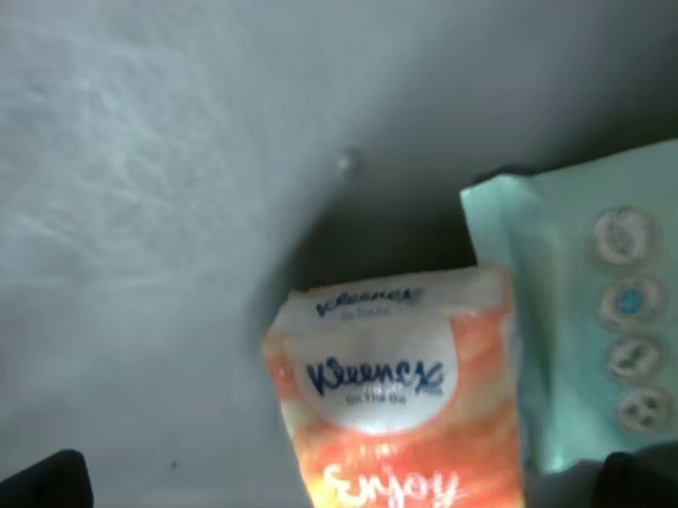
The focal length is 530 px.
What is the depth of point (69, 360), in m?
0.15
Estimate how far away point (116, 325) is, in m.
0.14
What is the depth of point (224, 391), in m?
0.15
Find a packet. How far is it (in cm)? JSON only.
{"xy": [389, 348], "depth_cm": 11.2}
